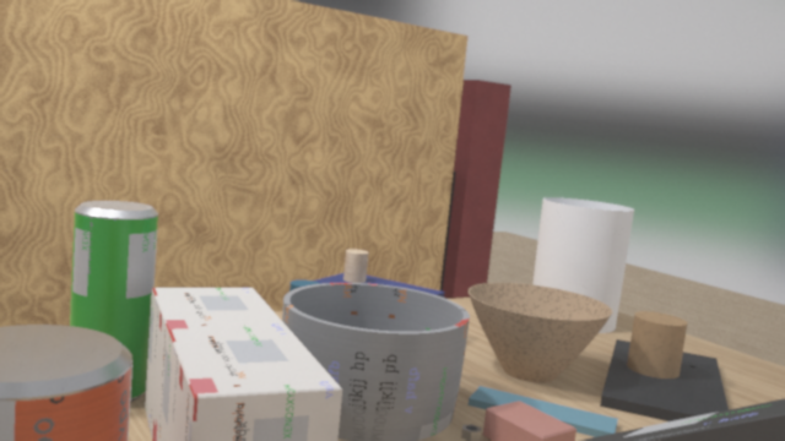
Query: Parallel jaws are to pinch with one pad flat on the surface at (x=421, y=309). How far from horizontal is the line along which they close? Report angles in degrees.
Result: 0°
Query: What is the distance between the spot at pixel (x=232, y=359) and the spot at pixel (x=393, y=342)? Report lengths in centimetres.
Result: 13.1 centimeters
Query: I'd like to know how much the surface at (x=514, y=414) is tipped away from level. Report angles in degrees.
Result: 2°
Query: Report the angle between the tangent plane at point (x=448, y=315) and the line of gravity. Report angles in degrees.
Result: 0°
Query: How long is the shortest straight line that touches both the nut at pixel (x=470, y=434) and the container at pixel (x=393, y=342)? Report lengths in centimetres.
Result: 1.1 centimeters
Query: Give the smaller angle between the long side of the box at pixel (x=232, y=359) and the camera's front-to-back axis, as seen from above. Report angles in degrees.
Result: 24°
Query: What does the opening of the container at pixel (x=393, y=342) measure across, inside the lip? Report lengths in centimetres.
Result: 12.6 centimeters
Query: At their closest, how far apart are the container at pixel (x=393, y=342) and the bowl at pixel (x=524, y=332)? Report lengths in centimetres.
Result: 4.8 centimeters
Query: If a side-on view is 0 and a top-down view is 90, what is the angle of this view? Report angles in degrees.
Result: 8°
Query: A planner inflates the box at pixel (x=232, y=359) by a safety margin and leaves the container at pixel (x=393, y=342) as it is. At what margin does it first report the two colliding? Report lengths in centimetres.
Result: 2.0 centimeters
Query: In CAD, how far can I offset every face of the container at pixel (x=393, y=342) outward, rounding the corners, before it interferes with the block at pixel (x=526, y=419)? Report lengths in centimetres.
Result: 2.4 centimeters
